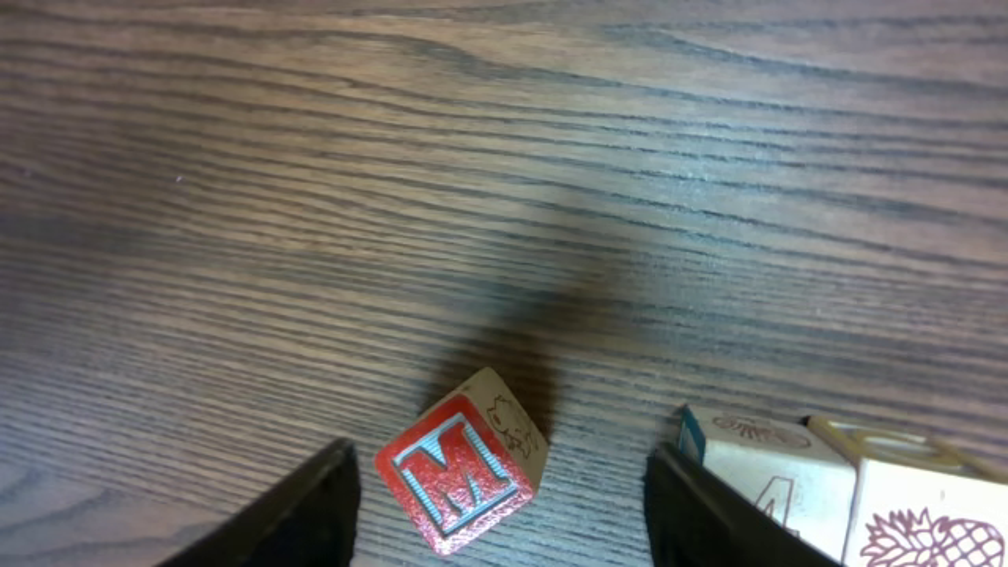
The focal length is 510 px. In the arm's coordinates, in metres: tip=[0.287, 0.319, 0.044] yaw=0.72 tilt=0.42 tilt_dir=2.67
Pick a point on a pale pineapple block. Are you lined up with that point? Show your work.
Pale pineapple block: pixel (930, 514)
Where the gripper would land: (523, 413)
Gap right in the image ≈ 0.084 m
Gap up in the image ≈ -0.011 m
Image right, in the arm's axes = (cos(yaw), sin(yaw)) = (cos(0.72), sin(0.72)) = (0.752, 0.659)
Image up, in the arm's axes = (-sin(yaw), cos(yaw)) = (-0.659, 0.752)
Move = gap right × image right + gap up × image up = 0.084 × (0.752, 0.659) + (-0.011) × (-0.659, 0.752) = (0.070, 0.047) m
Target = tip + move = (0.287, 0.319) + (0.070, 0.047) = (0.357, 0.366) m
Length of the move = √(0.070² + 0.047²) = 0.084 m
Lined up (within 0.02 m)? 0.084 ≥ 0.02, so no
